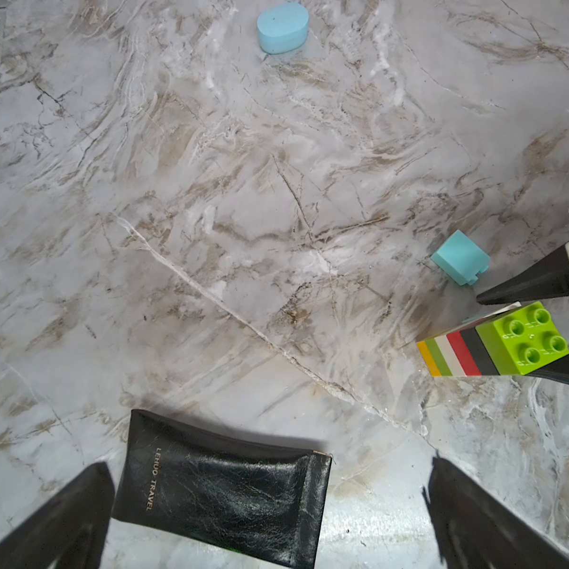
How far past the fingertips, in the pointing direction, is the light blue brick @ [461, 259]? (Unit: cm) It's 22.7 centimetres.
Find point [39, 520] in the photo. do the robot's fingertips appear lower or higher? In the photo, the robot's fingertips appear higher than point [39, 520].
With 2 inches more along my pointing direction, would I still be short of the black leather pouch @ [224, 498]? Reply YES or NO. YES
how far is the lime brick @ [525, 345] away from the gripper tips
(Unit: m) It's 0.175 metres.
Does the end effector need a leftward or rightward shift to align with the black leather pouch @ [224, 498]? Should be left.
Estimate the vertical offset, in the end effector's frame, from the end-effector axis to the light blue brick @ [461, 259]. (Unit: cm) In the tool frame, the vertical correction needed to align with the light blue brick @ [461, 259] is 2.1 centimetres down.
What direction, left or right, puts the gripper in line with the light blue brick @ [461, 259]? Right.
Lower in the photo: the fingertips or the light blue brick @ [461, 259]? The fingertips are lower in the photo.
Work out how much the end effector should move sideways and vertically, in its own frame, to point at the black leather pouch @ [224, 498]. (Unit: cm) It's 3.8 centimetres to the left and 17.3 centimetres down in the gripper's frame.
